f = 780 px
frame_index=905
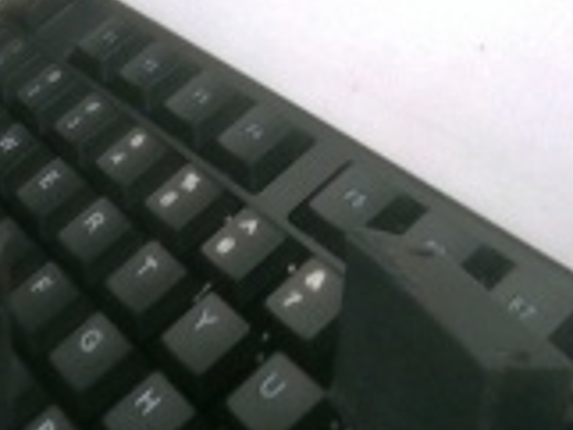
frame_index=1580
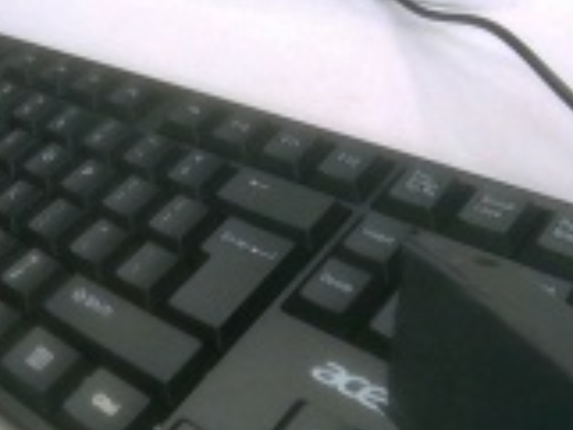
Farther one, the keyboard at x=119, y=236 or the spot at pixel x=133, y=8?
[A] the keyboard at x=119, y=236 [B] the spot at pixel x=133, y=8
B
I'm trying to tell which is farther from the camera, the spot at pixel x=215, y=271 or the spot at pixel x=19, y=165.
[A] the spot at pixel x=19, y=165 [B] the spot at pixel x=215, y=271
A
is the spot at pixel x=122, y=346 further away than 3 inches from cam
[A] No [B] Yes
B
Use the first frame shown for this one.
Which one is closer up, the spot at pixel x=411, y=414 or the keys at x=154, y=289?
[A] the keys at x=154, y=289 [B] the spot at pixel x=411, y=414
B
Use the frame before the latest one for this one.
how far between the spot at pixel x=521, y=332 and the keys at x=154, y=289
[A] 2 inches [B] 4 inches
B
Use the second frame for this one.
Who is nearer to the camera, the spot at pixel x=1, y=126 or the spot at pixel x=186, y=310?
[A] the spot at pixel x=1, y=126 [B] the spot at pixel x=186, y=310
B
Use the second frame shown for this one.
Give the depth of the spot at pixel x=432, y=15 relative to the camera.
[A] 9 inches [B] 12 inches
B
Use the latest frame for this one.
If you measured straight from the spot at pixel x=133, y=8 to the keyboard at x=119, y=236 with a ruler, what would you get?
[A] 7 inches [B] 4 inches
A
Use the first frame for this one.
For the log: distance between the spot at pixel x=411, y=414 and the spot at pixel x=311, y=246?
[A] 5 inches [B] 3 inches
B
